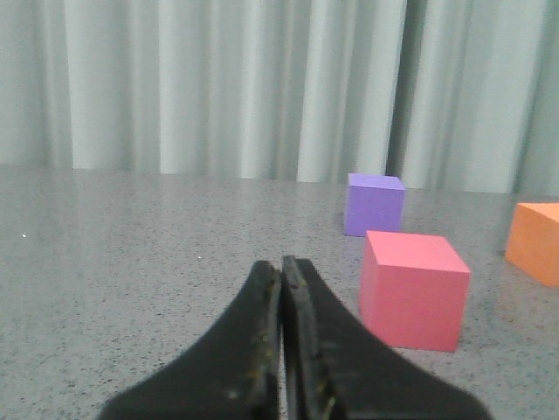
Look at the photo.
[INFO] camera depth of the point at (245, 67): 66.6 cm
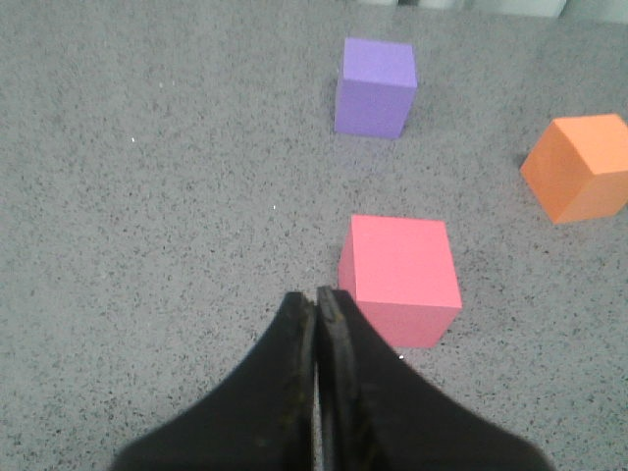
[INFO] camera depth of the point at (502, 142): 45.0 cm
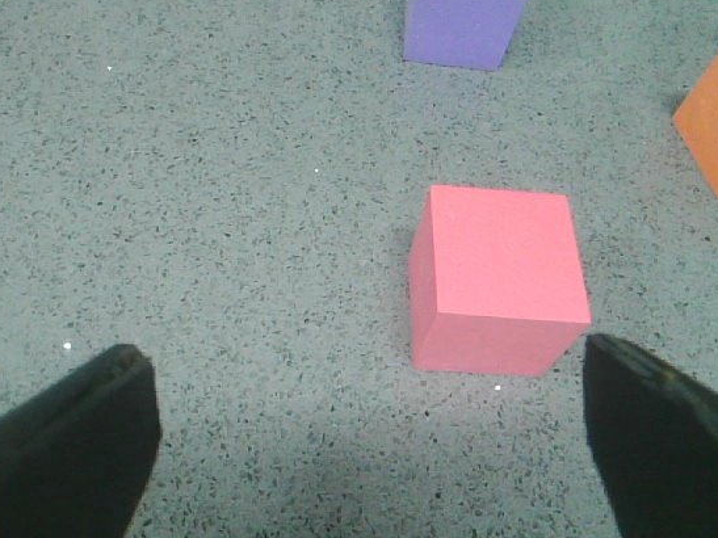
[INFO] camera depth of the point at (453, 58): 38.9 cm
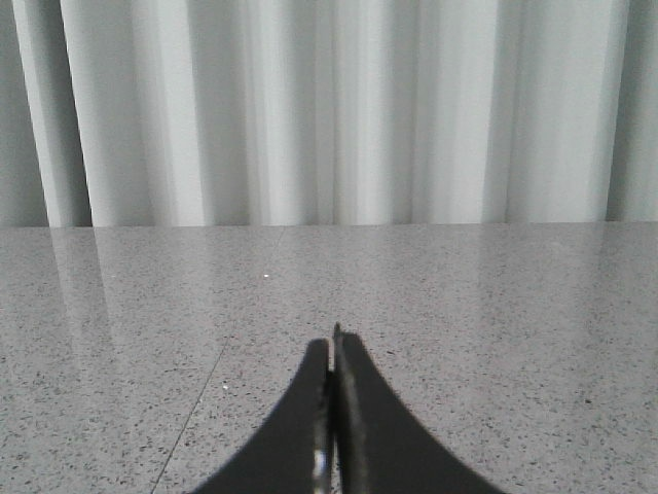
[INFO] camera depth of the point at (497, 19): 63.2 cm
